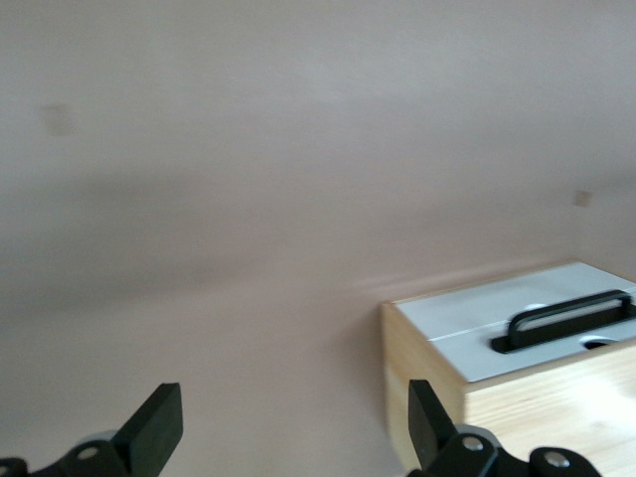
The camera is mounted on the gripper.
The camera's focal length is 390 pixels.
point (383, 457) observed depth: 0.637 meters
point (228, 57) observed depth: 0.410 meters
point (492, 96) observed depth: 0.499 meters
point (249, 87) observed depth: 0.424 meters
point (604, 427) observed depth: 0.422 meters
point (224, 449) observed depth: 0.552 meters
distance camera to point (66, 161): 0.401 meters
